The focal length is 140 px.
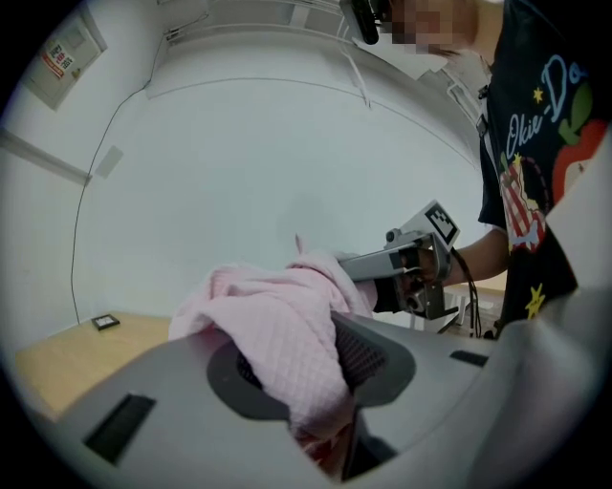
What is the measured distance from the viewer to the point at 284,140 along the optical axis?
0.61 meters

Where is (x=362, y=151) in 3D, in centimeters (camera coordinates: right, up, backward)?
(32.4, 53.5, -71.8)

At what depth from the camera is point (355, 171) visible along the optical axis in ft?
2.29

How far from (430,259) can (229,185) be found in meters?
0.69

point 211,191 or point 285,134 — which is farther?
point 285,134

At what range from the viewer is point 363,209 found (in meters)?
0.71

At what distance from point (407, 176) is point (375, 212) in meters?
0.44

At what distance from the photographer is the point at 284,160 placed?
609 millimetres

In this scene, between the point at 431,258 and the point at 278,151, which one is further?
the point at 278,151

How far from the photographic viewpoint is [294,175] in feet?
2.04

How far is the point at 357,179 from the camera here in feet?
2.30

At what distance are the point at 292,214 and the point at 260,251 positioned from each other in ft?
0.69

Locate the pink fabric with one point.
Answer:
(288, 326)

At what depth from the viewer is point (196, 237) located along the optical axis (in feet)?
1.69

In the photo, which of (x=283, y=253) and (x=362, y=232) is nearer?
(x=283, y=253)

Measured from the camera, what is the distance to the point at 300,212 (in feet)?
2.06

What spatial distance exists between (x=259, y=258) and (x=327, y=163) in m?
0.56

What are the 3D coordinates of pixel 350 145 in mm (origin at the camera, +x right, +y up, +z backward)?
(245, 551, -697)
